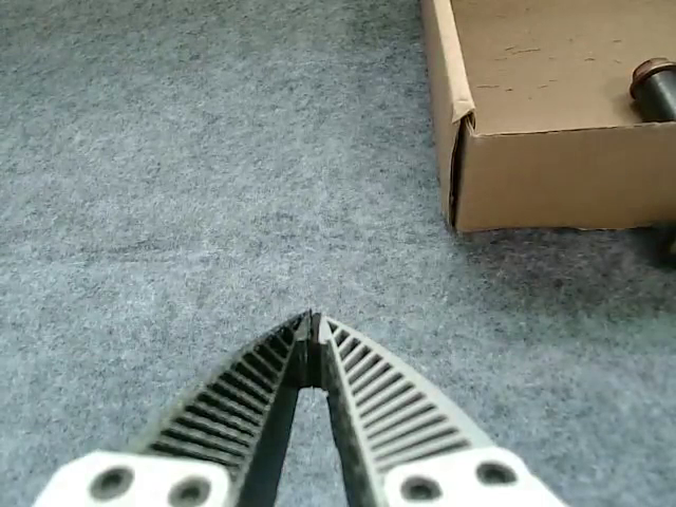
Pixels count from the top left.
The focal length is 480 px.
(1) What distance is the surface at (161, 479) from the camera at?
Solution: 7.3 cm.
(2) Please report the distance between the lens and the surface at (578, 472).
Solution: 14.9 cm.
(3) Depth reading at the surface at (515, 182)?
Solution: 16.4 cm.
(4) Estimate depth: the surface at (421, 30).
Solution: 26.6 cm.
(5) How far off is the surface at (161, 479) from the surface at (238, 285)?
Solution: 13.1 cm.
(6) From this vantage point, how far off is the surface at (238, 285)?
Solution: 20.1 cm.
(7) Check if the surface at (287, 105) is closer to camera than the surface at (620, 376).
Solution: No.
